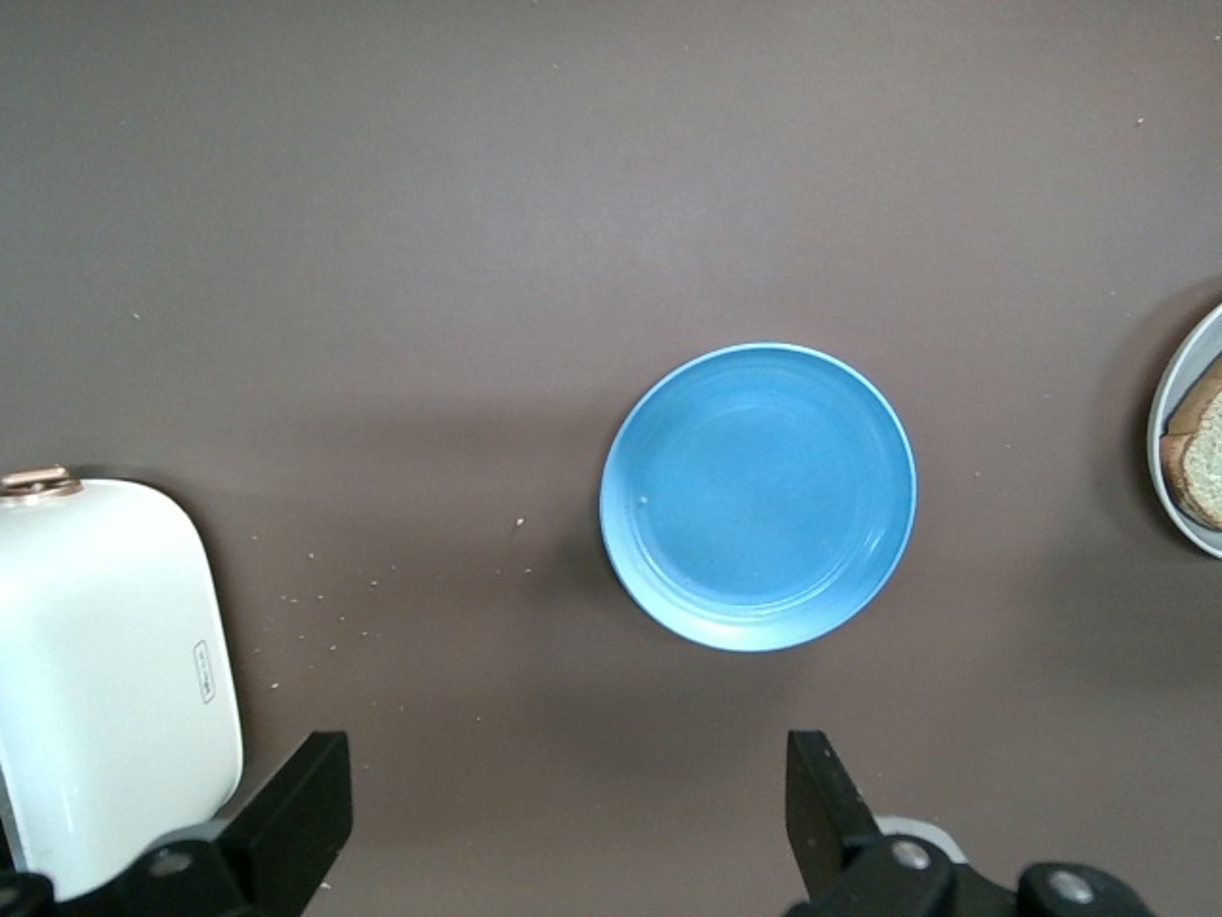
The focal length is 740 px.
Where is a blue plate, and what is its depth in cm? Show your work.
Pixel: (757, 507)
Edge pixels: (602, 497), (915, 497)
Size in the image = 915 − 602 = 313 px
Physical size ≈ 19.7 cm
Distance from the camera = focal length × physical size ÷ size in the image = 740 × 19.7 ÷ 313 = 46.6 cm
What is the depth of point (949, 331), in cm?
47.0
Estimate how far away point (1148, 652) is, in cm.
52.9
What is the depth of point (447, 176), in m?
0.431
